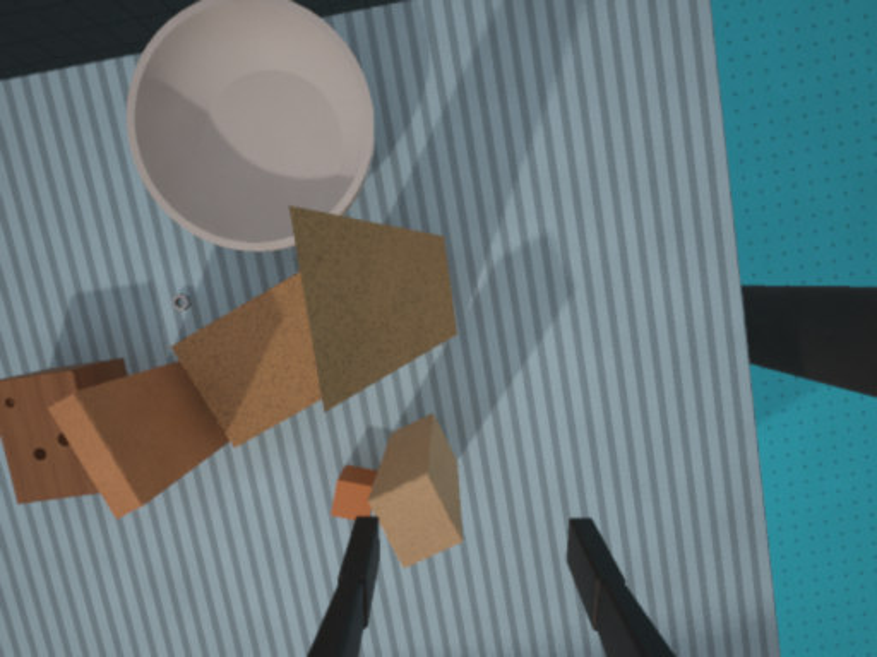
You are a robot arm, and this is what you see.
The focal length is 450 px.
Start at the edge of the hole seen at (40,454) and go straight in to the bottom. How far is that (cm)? 0.6 cm
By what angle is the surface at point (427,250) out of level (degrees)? 73 deg
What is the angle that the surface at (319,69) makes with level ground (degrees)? 40 deg
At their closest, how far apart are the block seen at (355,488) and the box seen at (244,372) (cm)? 4.9 cm
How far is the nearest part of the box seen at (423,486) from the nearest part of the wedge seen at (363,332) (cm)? 5.1 cm
